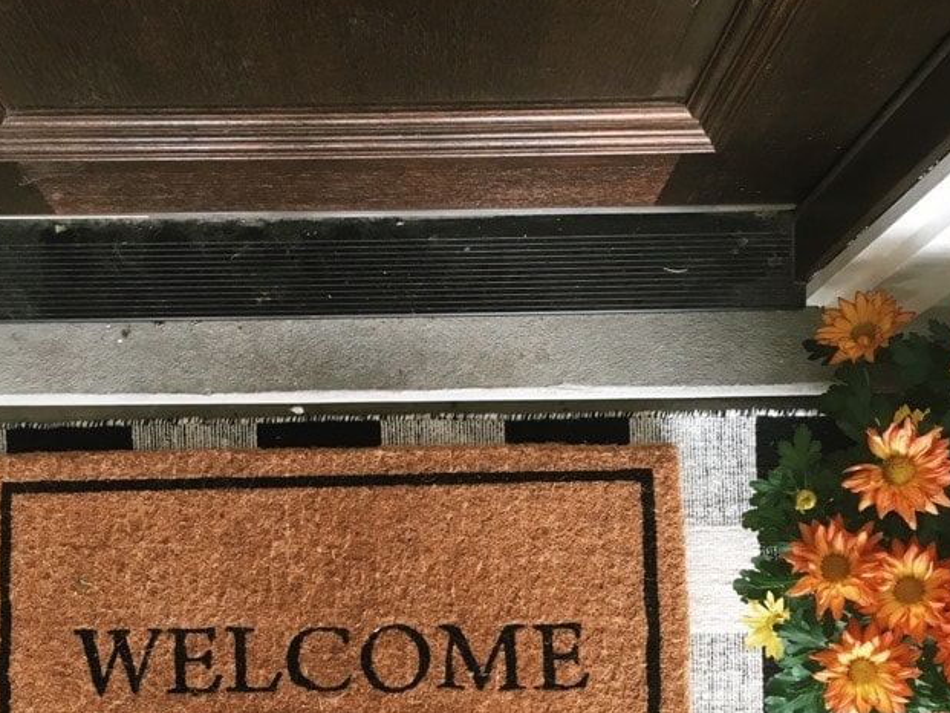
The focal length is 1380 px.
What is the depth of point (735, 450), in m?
1.407
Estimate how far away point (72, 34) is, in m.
1.097
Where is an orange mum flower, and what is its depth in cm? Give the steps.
Location: (903, 472)
Edge pixels: (858, 501), (947, 446)
Apparent span = sqrt((947 - 858)^2 + (501 - 446)^2) = 105 px
True span ≈ 8.5 cm
Depth = focal length * true span / apparent span = 1380 * 8.5 / 105 = 111.7 cm
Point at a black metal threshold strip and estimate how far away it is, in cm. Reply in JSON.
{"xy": [354, 270], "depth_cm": 139.9}
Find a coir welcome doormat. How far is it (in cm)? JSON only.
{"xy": [328, 663], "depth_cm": 138.7}
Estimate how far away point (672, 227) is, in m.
1.384
